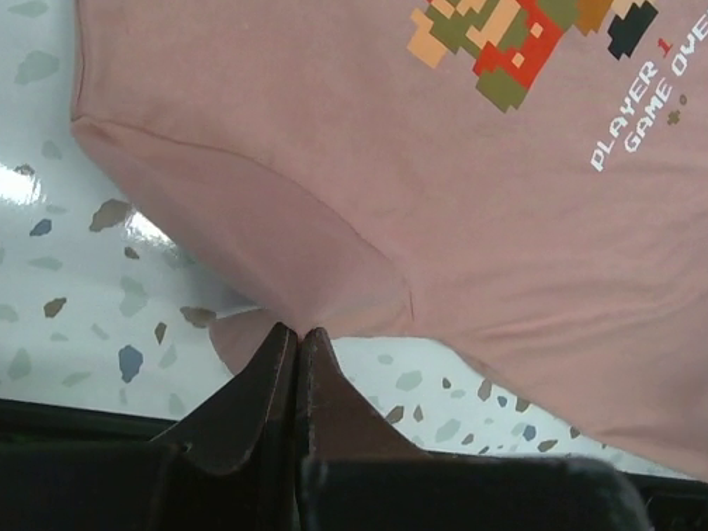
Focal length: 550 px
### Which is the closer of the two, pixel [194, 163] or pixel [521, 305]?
Pixel [194, 163], by the look of it.

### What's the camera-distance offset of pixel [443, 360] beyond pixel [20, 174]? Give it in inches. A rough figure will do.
Depth difference is 5 inches.

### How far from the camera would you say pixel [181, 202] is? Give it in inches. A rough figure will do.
Roughly 10 inches.

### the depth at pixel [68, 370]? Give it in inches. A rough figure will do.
Somewhere near 11 inches.

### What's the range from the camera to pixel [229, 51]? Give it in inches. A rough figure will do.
It's about 10 inches away.

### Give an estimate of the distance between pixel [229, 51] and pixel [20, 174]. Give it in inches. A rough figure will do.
~4 inches

